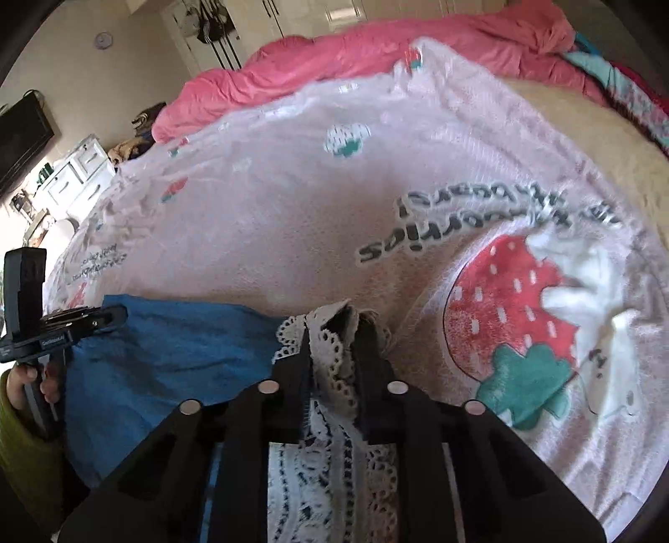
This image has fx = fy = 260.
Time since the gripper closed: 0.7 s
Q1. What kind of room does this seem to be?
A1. It looks like a bedroom, with a large bed filling most of the view.

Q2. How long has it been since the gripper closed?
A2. 0.7 s

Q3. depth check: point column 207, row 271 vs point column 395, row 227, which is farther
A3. Point column 207, row 271 is the more distant one.

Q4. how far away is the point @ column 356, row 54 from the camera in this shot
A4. Roughly 48.2 cm.

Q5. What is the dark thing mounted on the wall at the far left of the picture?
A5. It looks like a flat-screen television.

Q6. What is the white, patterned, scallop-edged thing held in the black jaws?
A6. A piece of lacy fabric

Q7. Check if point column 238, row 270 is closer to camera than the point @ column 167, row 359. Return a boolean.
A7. false

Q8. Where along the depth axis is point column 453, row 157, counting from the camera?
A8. Estimated at 19.5 cm.

